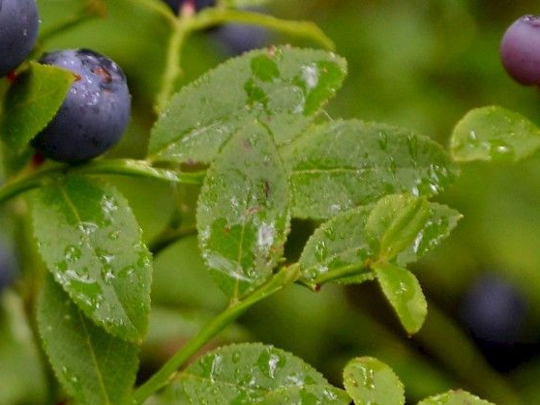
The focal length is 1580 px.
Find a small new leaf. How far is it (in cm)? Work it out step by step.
Position in the image: (243, 213)
Endpoints: (235, 300), (253, 122)
Size in pixels = √((253 − 235)² + (300 − 122)²) = 179 px
Real size ≈ 1.2 cm
Depth = focal length × real size ÷ size in pixels = 1580 × 1.2 ÷ 179 = 10.6 cm
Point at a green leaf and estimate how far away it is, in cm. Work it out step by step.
Position in the image: (245, 101)
Endpoints: (150, 140), (344, 61)
Size in pixels = √((344 − 150)² + (140 − 61)²) = 209 px
Real size ≈ 1.5 cm
Depth = focal length × real size ÷ size in pixels = 1580 × 1.5 ÷ 209 = 11.3 cm
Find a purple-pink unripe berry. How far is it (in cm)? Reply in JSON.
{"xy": [535, 49], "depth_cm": 12.0}
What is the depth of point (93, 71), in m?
0.11
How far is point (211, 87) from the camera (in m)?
0.11
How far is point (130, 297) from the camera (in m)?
0.10
